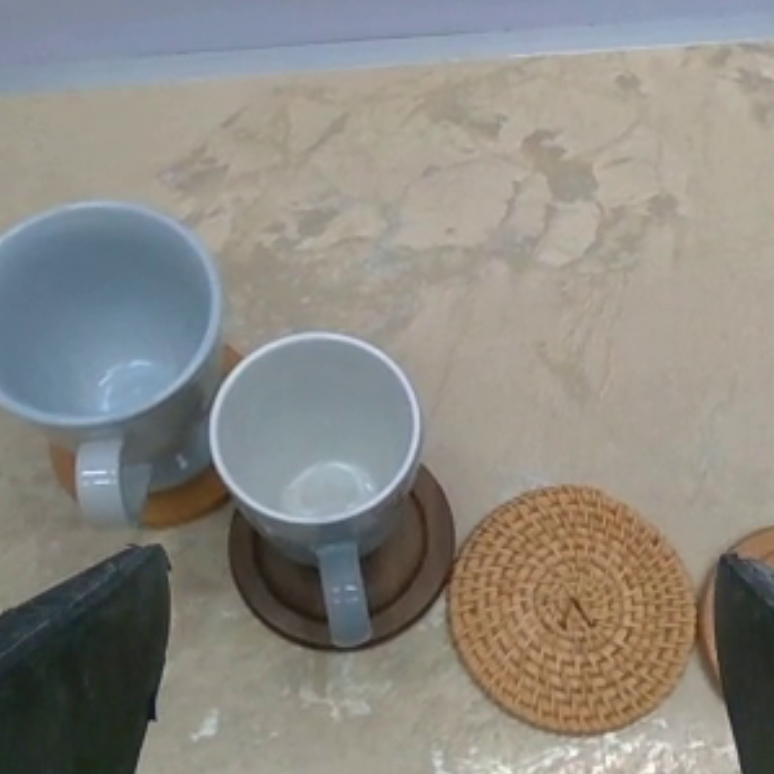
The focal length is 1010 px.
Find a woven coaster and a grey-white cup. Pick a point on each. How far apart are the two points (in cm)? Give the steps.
Woven coaster: pixel (568, 583), depth ≈ 40.2 cm
Grey-white cup: pixel (314, 420), depth ≈ 37.1 cm
Offset across the image ≈ 11.6 cm
Depth offset = 40.2 - 37.1 = 3.1 cm
Distance = sqrt(offset across the image^2 + depth offset^2) = sqrt(11.6^2 + 3.1^2) = 12.0 cm
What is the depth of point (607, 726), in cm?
38.0
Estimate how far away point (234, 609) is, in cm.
39.4
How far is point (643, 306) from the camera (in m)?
0.47
